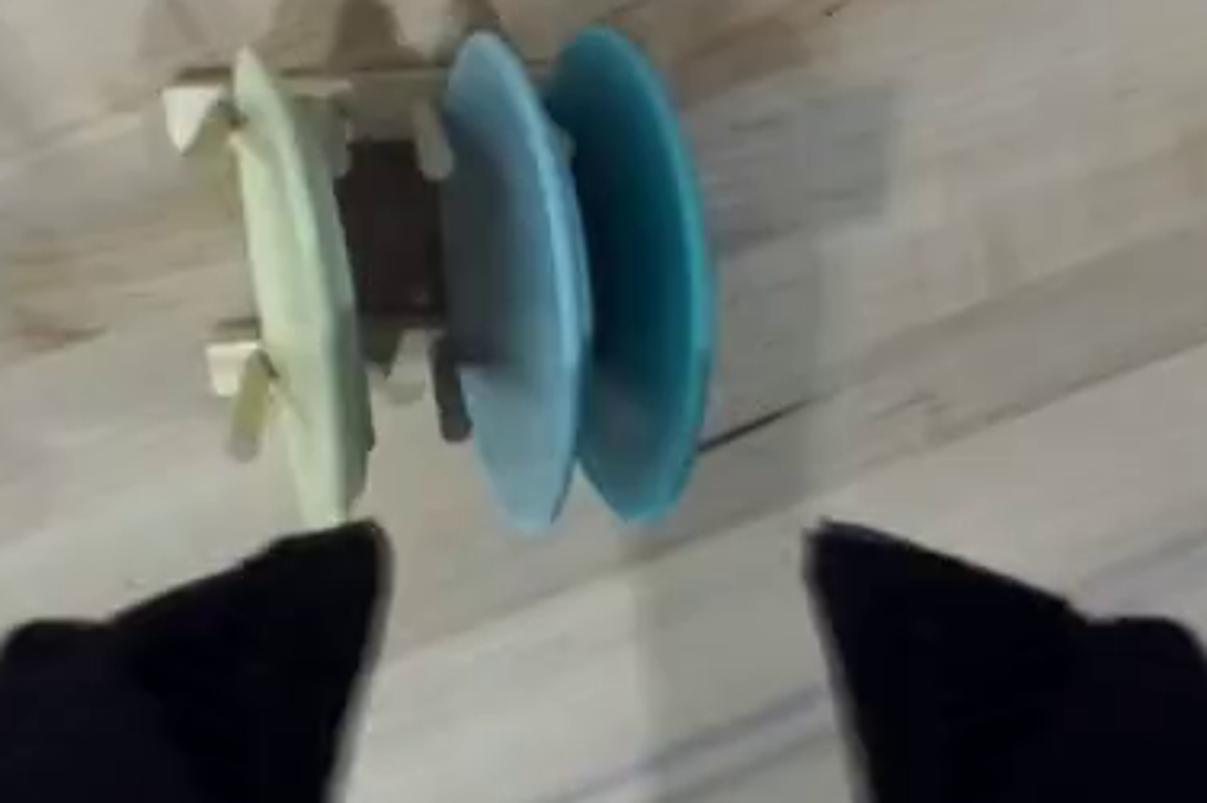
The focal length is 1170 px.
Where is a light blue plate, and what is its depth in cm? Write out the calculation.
Position in the image: (517, 267)
Opposite edges: (492, 35), (541, 528)
Apparent span = √((541 - 492)² + (528 - 35)²) = 495 px
Physical span ≈ 10.8 cm
Distance = focal length × physical span / apparent span = 1170 × 10.8 / 495 = 25.5 cm
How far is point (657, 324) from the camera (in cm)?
24.4
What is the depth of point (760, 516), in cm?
39.3
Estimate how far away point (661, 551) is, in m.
0.393
